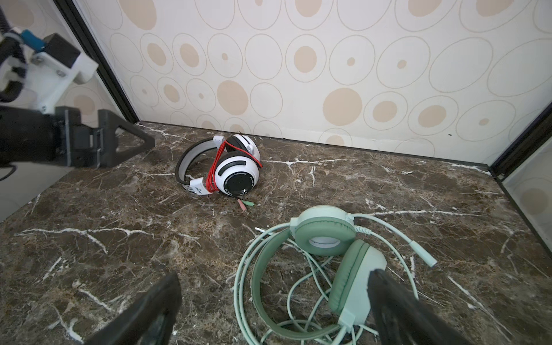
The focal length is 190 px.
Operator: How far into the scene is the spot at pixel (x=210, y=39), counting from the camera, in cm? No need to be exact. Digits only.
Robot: 52
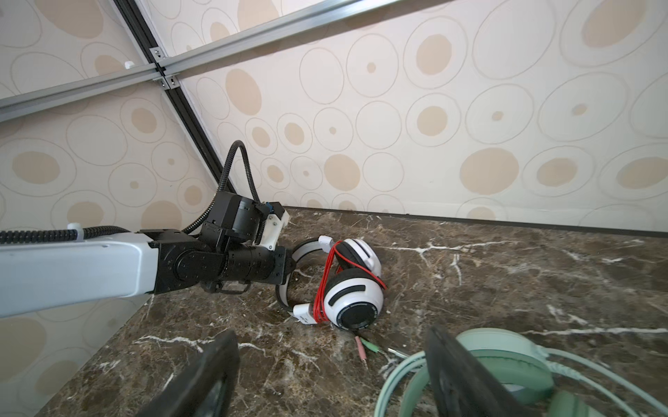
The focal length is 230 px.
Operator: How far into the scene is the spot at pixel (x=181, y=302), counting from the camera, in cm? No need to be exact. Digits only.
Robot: 54
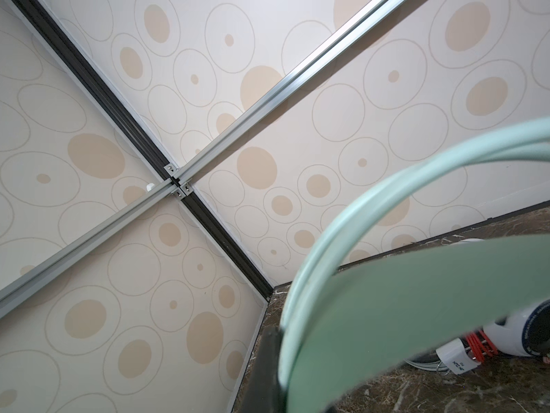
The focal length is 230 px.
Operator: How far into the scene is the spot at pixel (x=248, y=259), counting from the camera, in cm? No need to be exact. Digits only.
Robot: 73
